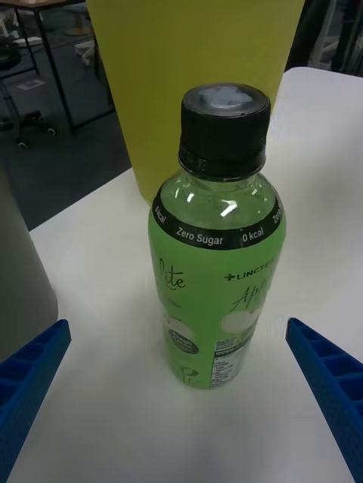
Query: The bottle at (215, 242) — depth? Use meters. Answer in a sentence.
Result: The bottle at (215, 242) lies at roughly 0.111 meters from the camera.
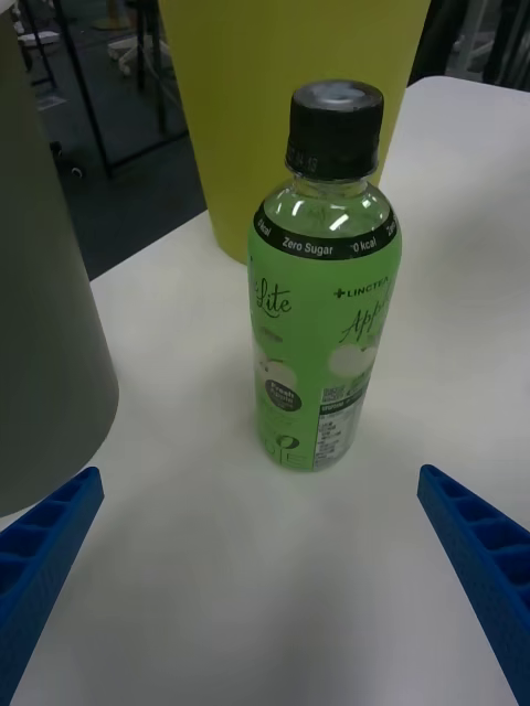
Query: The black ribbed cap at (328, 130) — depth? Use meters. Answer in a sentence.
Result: The black ribbed cap at (328, 130) lies at roughly 0.132 meters from the camera.
